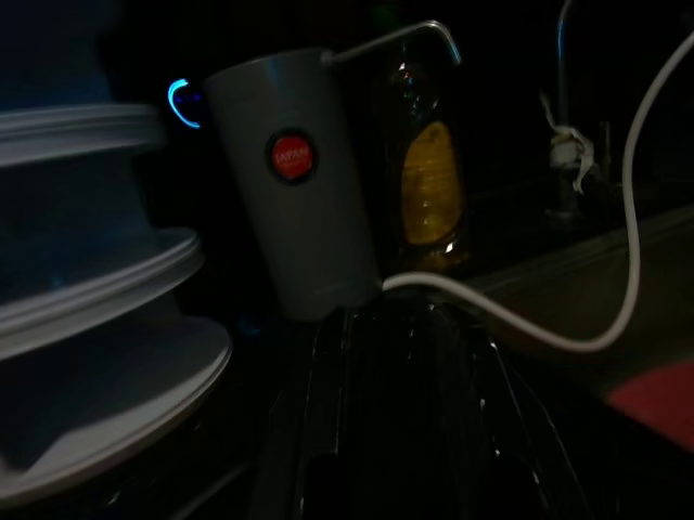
In reality, the red badge is 4.0 centimetres wide.
